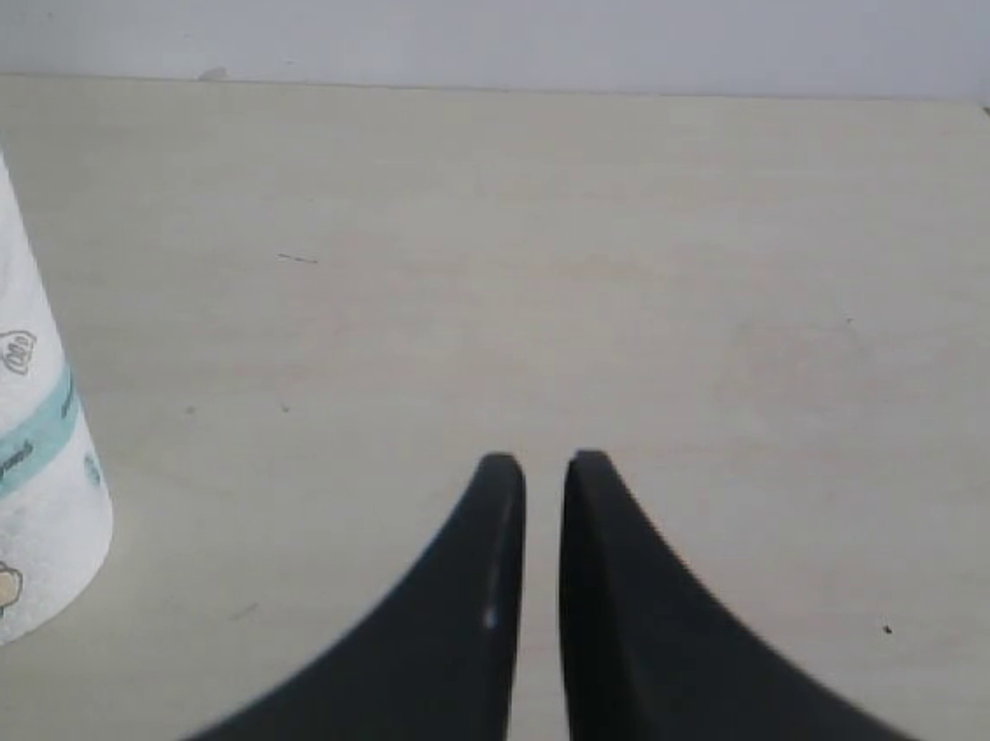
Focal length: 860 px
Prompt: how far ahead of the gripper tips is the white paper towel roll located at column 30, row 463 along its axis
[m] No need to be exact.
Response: Still 0.13 meters.

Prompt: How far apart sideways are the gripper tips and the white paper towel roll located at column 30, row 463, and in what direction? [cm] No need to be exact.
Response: 16 centimeters to the left to line up with the white paper towel roll located at column 30, row 463.

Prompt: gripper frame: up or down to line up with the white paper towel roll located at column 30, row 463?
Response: In the tool frame, the vertical direction toward the white paper towel roll located at column 30, row 463 is down.

